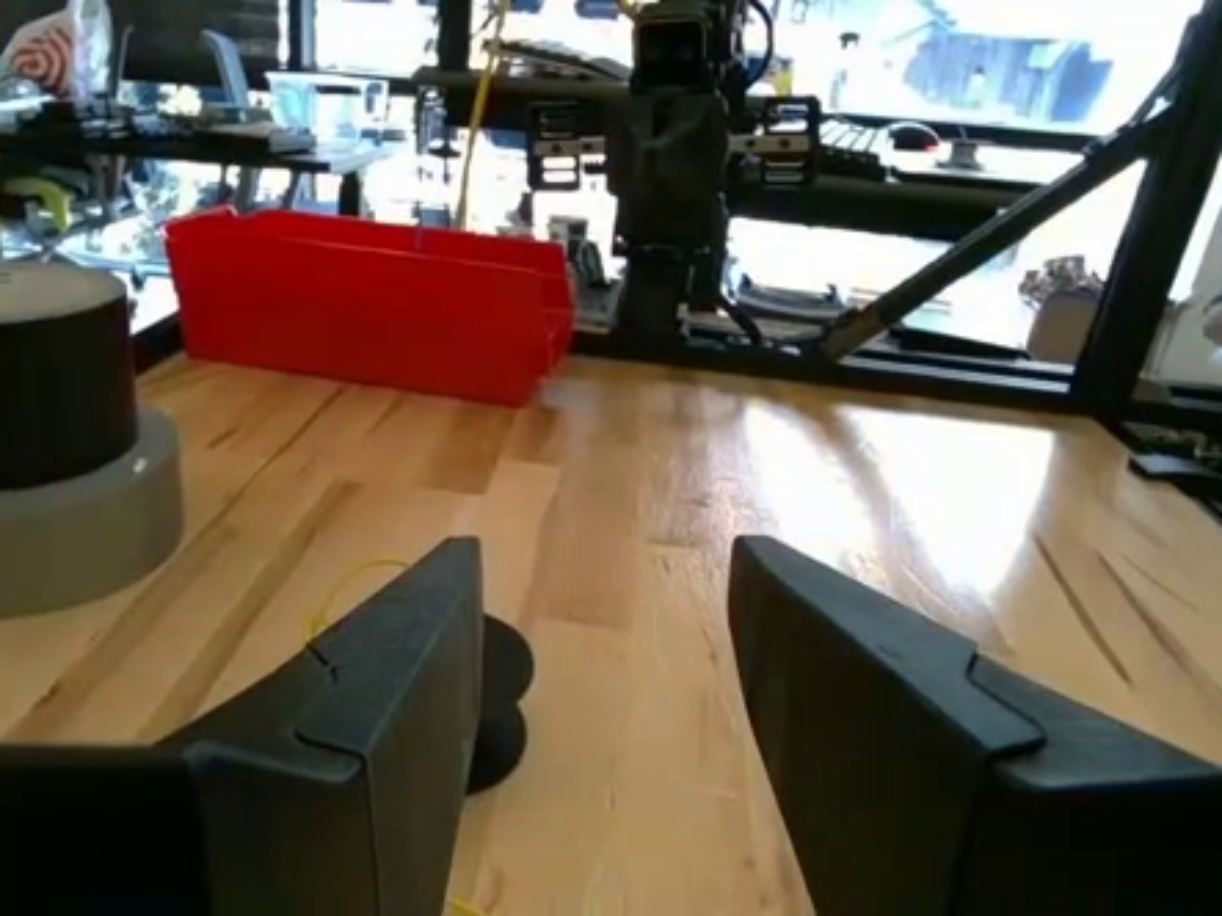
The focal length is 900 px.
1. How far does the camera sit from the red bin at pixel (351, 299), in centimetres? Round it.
about 64 cm
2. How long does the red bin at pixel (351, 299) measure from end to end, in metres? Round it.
about 0.30 m
